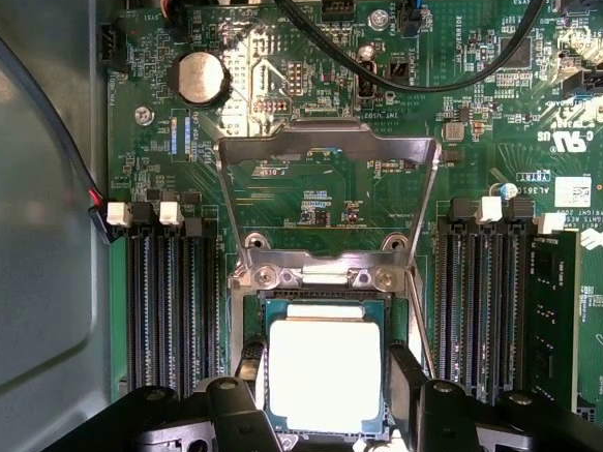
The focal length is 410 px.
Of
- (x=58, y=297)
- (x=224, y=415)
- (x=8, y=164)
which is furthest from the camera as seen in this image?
(x=58, y=297)

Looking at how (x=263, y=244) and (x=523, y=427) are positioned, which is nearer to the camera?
(x=523, y=427)

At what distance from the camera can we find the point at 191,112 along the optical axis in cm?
16.5

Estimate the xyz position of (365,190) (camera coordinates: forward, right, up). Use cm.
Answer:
(16.2, 2.5, 1.4)

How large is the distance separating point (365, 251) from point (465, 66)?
0.082m

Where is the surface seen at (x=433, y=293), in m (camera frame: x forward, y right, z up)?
(0.161, 0.052, -0.026)

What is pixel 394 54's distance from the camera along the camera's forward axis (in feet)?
0.525

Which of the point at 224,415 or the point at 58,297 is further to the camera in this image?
the point at 58,297

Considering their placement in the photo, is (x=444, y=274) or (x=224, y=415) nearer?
(x=224, y=415)

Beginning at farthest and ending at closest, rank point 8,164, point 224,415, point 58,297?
point 58,297 > point 8,164 > point 224,415

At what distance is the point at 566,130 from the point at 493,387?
0.338 ft

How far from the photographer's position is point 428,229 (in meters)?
0.161

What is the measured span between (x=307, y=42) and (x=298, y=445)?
16.1cm

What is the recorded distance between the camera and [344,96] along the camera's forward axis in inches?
6.36

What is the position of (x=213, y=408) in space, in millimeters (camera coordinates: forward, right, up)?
(93, -20, -42)

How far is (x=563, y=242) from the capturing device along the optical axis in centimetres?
13.3

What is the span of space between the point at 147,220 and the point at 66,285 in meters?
0.038

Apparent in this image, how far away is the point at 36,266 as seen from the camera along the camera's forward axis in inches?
5.12

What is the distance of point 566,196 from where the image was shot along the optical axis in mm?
158

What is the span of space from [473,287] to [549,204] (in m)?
0.044

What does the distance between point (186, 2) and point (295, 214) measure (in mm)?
92

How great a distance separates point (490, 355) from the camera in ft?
0.519

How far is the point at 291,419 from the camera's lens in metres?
0.158
